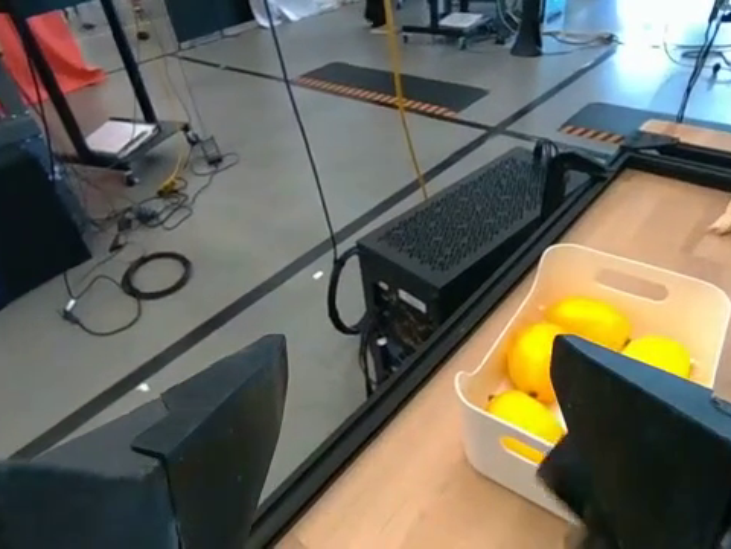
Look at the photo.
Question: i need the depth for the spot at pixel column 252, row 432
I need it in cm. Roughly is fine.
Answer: 9

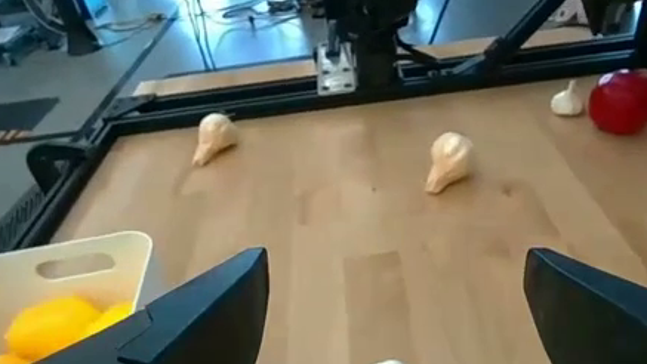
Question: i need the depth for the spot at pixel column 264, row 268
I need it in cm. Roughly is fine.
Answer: 10

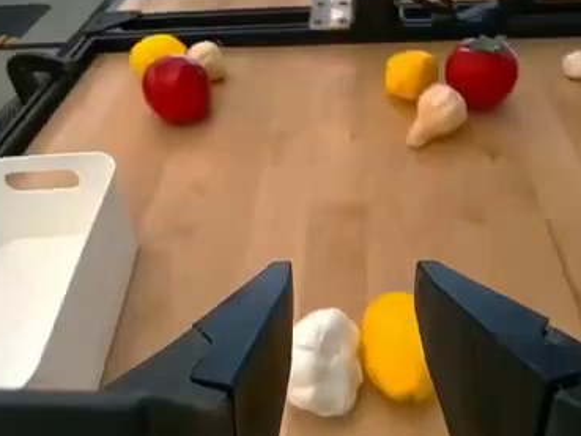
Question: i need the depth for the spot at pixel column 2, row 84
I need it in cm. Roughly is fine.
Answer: 239

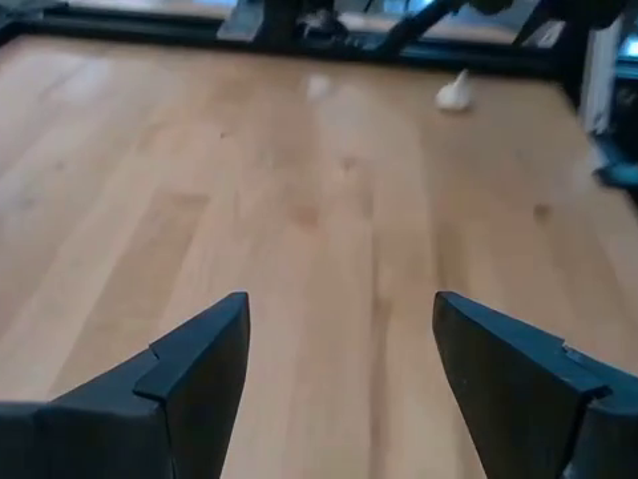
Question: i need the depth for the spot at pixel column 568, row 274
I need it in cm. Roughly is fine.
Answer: 33

